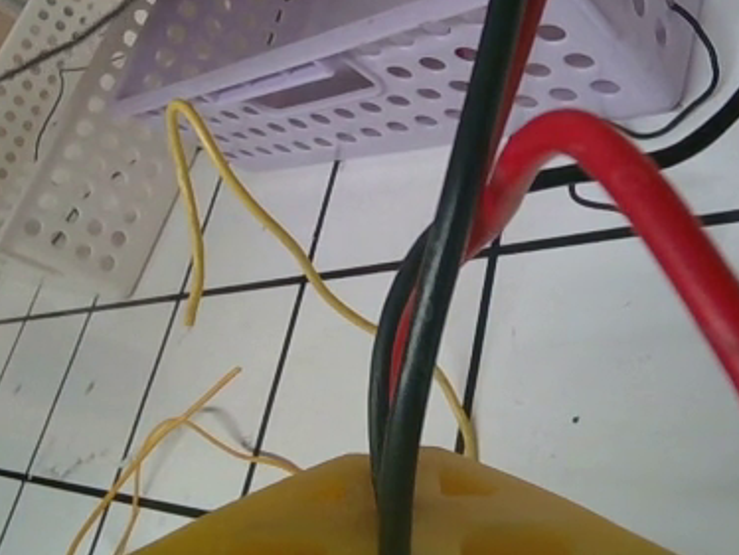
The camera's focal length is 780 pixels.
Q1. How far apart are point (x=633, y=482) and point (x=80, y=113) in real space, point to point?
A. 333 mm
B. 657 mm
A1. A.

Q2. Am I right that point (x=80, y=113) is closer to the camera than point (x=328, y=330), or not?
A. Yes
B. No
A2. B.

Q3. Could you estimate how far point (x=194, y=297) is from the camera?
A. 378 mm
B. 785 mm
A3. A.

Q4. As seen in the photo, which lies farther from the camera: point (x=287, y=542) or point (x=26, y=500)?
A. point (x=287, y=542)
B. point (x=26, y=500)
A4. B.

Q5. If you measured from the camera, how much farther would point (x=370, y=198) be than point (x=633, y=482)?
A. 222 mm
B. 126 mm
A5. B.

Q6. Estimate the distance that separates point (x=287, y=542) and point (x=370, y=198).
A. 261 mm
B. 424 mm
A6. A.

